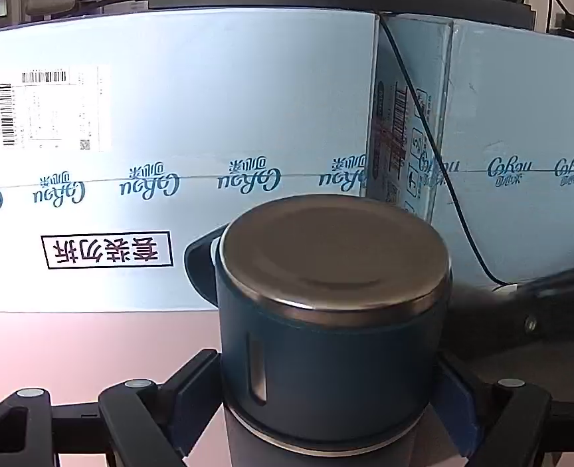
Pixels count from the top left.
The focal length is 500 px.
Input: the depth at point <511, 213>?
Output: approximately 47.6 centimetres
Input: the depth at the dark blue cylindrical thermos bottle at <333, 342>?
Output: approximately 10.0 centimetres
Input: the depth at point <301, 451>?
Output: approximately 11.1 centimetres
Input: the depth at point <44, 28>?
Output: approximately 34.7 centimetres
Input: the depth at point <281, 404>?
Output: approximately 10.9 centimetres
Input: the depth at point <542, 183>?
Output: approximately 46.9 centimetres
